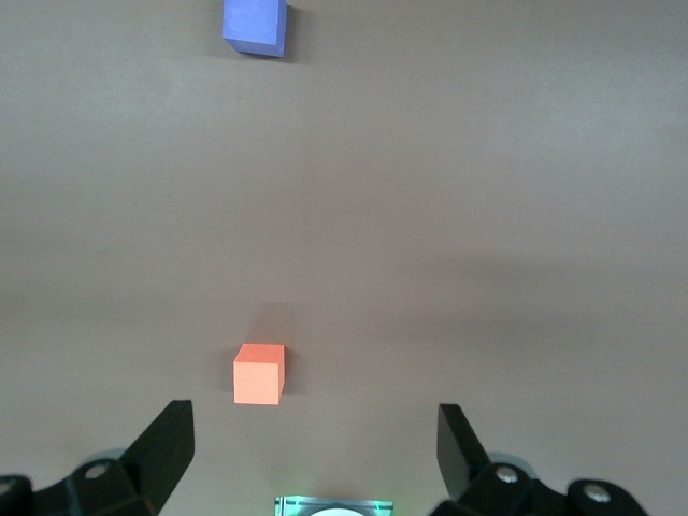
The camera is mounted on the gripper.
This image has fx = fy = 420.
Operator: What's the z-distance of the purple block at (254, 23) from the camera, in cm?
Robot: 45.8 cm.
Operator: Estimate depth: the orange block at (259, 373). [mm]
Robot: 565 mm.
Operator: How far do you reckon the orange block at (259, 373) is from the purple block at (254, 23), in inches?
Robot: 17.0 in.
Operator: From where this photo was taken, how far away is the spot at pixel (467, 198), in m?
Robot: 0.565 m.
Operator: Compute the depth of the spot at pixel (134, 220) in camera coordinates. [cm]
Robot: 56.6 cm.
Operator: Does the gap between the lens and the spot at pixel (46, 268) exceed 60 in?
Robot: No.
